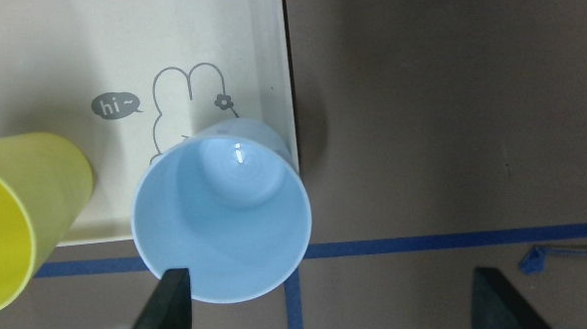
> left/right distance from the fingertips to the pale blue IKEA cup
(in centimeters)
left by 5.8 cm
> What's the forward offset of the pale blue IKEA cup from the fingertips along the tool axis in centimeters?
10.8 cm
